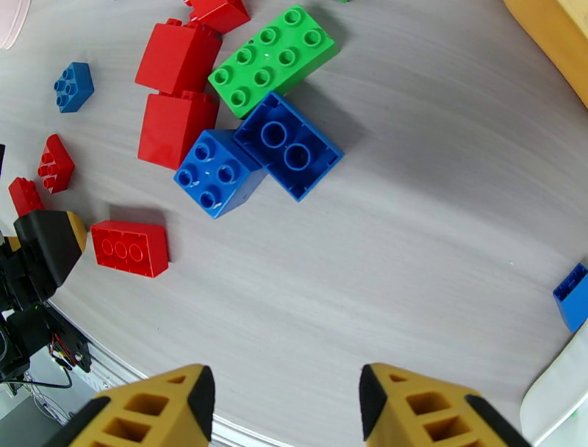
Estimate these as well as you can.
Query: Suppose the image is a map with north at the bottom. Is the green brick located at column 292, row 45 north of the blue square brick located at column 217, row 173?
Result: no
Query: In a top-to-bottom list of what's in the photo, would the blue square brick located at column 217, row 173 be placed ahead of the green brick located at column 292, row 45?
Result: no
